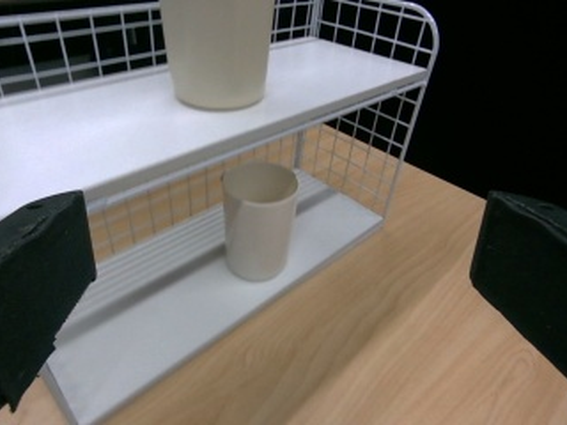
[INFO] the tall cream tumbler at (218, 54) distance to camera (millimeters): 240
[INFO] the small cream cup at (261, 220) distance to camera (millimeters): 336
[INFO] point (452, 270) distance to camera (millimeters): 459
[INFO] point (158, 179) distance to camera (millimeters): 222
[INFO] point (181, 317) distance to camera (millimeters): 351
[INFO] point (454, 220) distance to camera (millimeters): 535
